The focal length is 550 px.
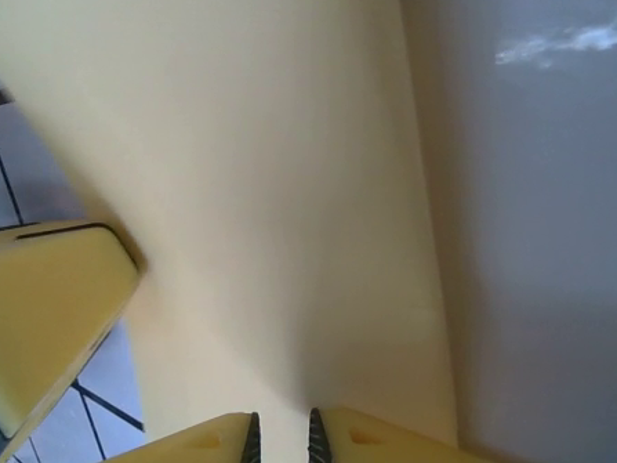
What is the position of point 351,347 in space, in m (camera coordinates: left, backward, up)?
(-0.006, -0.081, -0.017)

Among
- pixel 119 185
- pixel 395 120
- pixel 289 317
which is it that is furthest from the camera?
pixel 119 185

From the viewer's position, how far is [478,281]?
6.8cm

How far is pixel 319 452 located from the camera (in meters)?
0.08

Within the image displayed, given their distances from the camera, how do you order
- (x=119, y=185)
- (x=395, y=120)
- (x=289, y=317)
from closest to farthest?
(x=395, y=120), (x=289, y=317), (x=119, y=185)

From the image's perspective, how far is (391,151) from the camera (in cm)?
6.6

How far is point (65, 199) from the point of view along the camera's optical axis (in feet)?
0.46

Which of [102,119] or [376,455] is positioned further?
[102,119]

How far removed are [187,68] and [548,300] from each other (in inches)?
2.33

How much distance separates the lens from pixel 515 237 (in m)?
0.06

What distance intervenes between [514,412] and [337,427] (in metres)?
0.03

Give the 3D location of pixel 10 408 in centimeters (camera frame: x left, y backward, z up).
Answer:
(5.4, -9.4, -3.2)

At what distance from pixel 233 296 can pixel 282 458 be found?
0.122 ft

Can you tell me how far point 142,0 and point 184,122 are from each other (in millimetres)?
20

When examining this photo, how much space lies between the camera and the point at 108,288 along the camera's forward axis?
0.11 metres

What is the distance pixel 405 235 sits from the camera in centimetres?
6.9

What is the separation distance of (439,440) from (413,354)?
0.046 ft

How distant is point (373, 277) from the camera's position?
0.242ft

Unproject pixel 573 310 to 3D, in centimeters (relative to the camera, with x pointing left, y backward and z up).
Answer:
(-2.9, -6.2, -0.9)

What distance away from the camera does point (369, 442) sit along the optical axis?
7.7 cm

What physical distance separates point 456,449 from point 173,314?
0.07 m

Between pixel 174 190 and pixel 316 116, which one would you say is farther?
pixel 174 190

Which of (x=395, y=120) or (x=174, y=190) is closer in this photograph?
(x=395, y=120)
